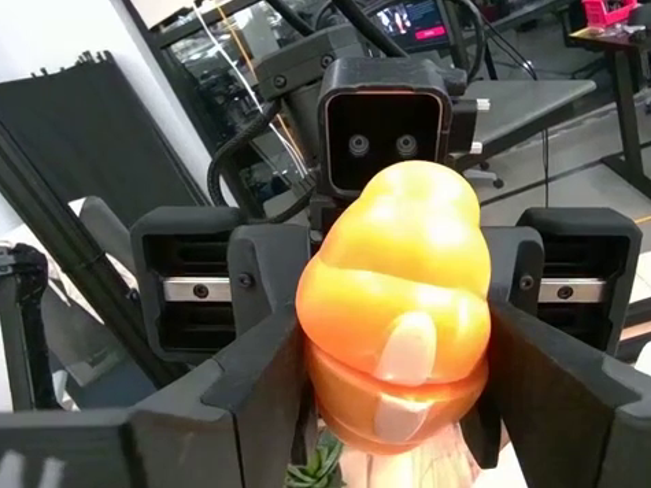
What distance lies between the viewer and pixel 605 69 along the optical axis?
11.296ft

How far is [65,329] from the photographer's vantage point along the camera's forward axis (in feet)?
5.374

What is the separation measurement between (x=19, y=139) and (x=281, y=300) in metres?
0.433

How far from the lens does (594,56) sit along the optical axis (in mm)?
3496

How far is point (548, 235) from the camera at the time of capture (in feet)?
0.513

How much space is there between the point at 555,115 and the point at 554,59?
3.153m

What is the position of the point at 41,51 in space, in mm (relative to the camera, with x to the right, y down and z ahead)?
(-1781, -1213, 2906)

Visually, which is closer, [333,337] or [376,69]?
[333,337]

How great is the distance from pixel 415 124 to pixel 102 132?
3224 millimetres

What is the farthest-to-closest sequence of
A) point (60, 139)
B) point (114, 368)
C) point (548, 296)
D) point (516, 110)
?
point (60, 139) > point (114, 368) > point (516, 110) > point (548, 296)

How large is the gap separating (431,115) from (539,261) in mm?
64

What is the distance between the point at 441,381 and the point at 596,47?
2.665 metres

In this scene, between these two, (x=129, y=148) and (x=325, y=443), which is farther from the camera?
(x=129, y=148)

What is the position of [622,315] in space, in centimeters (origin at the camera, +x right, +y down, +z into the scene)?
(11.3, 2.7, 16.0)

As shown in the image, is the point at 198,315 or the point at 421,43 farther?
the point at 421,43

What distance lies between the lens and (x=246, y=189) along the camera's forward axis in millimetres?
3646

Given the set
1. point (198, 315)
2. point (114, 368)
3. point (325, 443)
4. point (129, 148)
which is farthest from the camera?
point (129, 148)

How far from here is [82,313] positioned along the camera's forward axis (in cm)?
167.2

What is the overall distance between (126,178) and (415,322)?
323.8 cm

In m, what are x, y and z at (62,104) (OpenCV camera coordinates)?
(-1.608, -0.853, 2.823)

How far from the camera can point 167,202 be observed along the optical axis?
3.169m

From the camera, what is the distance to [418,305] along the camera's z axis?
0.082 metres

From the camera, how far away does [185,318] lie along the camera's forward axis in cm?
18.6
